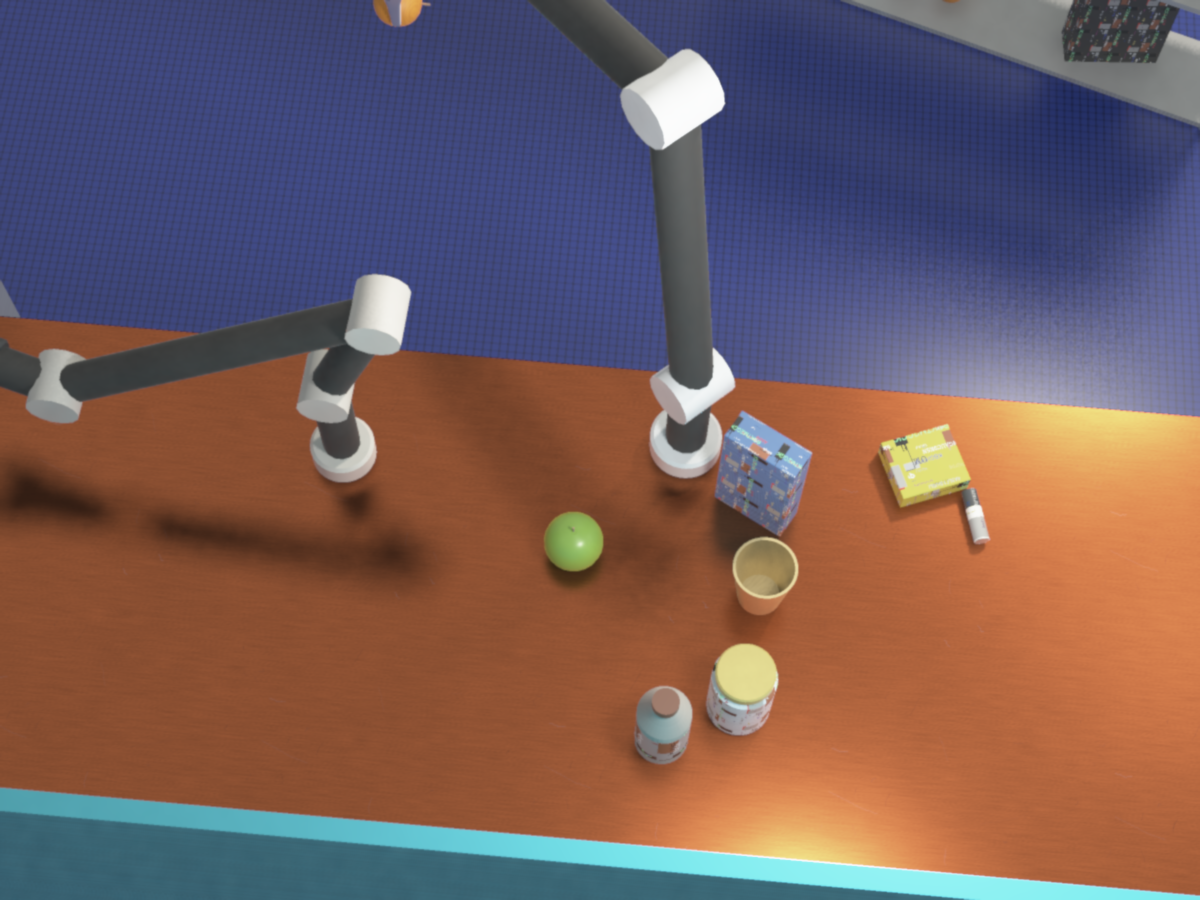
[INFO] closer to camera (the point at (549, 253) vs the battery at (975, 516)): the battery at (975, 516)
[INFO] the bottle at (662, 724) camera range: 2.16 m
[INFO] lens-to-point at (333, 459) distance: 2.37 m
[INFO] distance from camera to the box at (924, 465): 2.39 m
